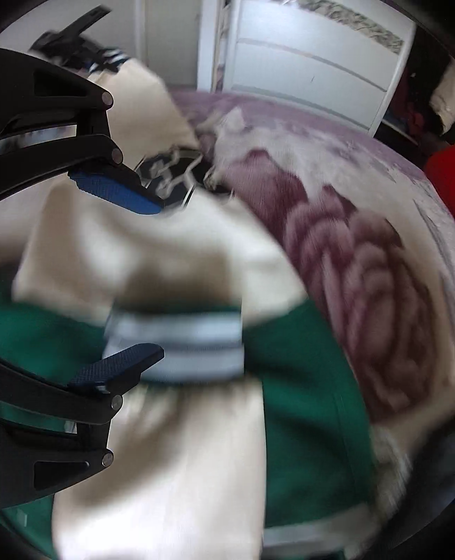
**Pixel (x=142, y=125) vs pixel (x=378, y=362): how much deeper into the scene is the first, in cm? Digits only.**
11.2

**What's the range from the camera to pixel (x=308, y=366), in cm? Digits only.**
12.3

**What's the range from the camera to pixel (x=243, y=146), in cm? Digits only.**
22.3

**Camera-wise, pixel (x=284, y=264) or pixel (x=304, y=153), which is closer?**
pixel (x=284, y=264)

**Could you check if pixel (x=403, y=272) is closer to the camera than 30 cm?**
Yes

